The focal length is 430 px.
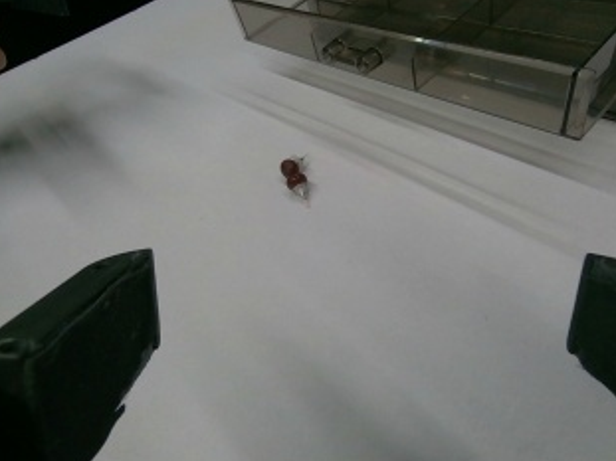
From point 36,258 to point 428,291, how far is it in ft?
0.744

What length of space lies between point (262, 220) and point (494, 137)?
5.10 inches

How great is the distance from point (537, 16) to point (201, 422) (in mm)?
245

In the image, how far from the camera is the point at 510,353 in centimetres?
15.0

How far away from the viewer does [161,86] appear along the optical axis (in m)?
0.374

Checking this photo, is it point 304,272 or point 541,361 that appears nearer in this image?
point 541,361

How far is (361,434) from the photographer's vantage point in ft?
0.480

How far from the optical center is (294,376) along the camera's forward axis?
16.7cm

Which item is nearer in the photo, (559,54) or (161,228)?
(559,54)

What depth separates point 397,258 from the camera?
0.624 ft

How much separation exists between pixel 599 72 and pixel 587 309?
0.384 ft

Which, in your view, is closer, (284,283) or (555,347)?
(555,347)

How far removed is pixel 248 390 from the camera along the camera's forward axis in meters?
0.168

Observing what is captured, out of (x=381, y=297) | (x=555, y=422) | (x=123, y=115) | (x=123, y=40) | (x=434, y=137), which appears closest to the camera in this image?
(x=555, y=422)

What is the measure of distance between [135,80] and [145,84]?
18 mm

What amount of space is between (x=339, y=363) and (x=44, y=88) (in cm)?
44.1

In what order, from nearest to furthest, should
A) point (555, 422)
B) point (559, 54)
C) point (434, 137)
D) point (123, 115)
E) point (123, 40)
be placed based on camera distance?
point (555, 422)
point (559, 54)
point (434, 137)
point (123, 115)
point (123, 40)

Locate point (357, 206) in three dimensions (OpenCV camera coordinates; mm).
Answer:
(25, -12, 217)

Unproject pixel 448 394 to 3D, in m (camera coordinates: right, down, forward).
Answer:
(0.049, 0.057, 0.147)

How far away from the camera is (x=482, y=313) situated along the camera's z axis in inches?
6.41

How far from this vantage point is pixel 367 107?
0.272m

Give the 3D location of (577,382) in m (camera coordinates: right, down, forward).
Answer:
(0.089, 0.050, 0.138)

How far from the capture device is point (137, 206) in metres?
0.267
